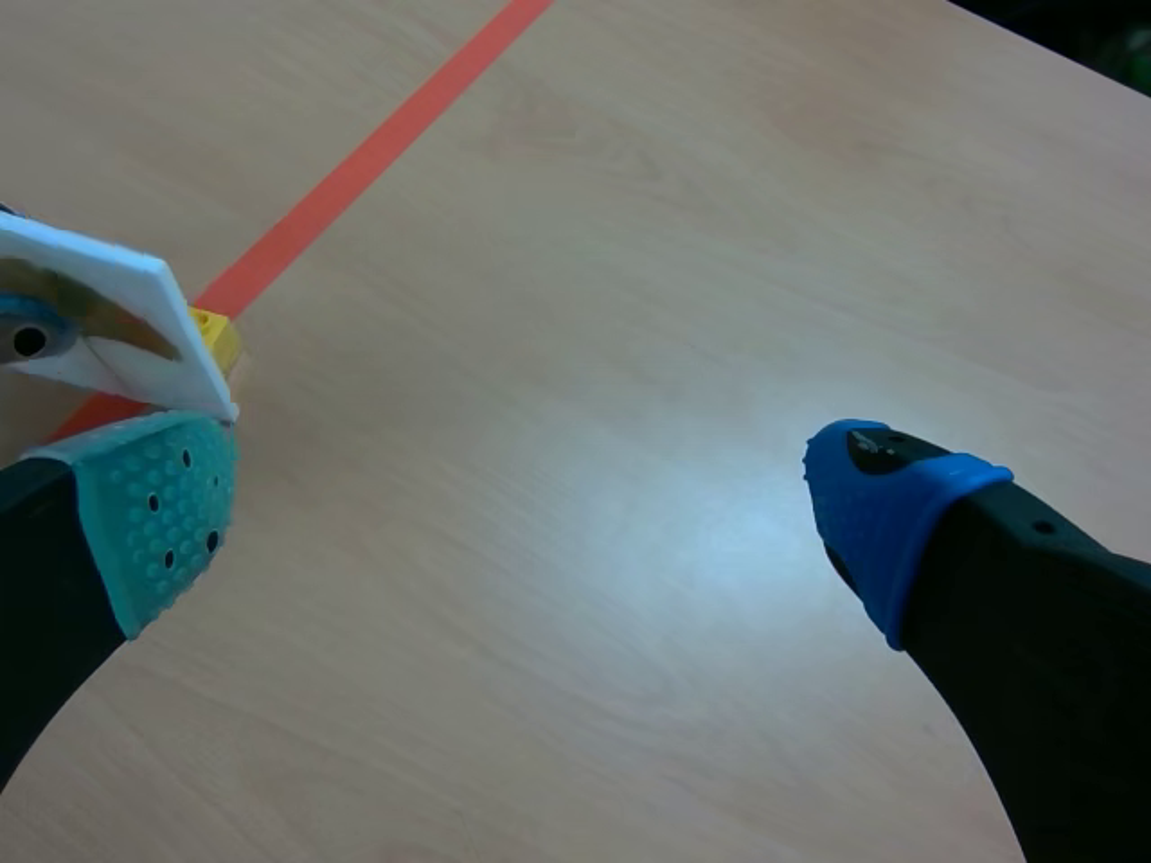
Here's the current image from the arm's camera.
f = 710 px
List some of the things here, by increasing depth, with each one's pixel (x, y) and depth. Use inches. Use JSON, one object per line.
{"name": "yellow plastic block", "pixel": [220, 337], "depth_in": 11.2}
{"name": "red tape strip", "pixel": [277, 249], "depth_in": 13.1}

